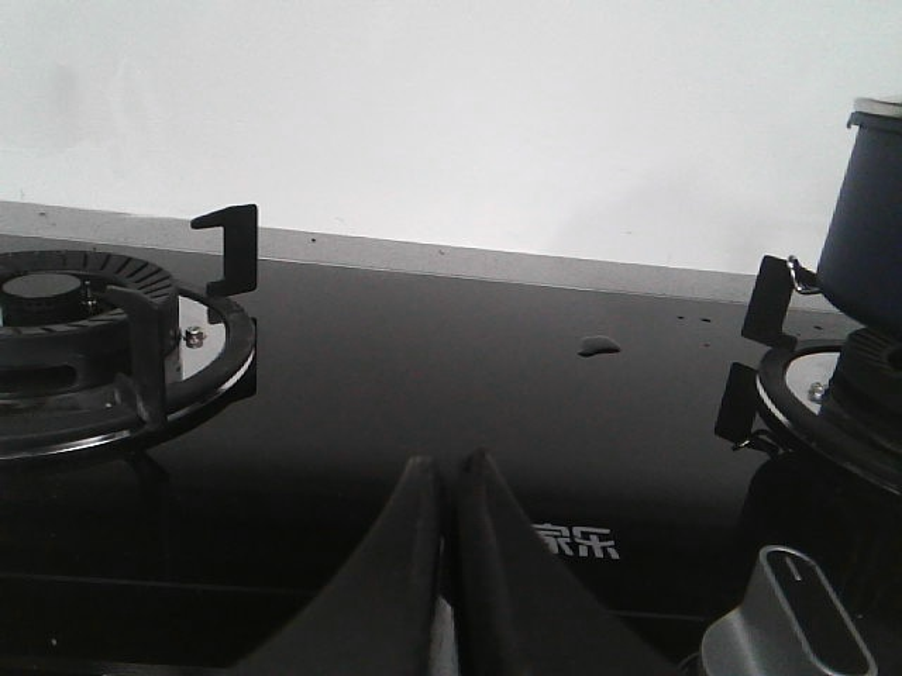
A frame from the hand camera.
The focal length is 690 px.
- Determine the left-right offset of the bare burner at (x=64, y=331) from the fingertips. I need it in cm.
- 14.9 centimeters left to line up with the bare burner at (x=64, y=331).
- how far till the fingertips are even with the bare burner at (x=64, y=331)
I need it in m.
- 0.158 meters along the approach axis.
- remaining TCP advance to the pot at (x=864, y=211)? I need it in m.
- It's 0.192 meters.
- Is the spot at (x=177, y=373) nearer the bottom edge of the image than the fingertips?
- No.
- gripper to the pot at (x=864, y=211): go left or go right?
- Easy: right.
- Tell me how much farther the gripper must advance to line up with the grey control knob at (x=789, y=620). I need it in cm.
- About 3.7 centimeters.
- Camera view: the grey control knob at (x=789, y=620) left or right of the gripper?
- Pretty sure it's right.
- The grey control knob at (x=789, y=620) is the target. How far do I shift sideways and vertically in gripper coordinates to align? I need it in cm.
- Aligning the claw with the grey control knob at (x=789, y=620) in gripper coordinates takes 8.5 centimeters right and 6.1 centimeters down.
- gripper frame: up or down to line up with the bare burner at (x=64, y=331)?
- To aim directly at the bare burner at (x=64, y=331), the end effector must shift, in its own frame, down.
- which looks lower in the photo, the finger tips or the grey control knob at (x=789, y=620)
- In the photo, the grey control knob at (x=789, y=620) appears lower than the finger tips.
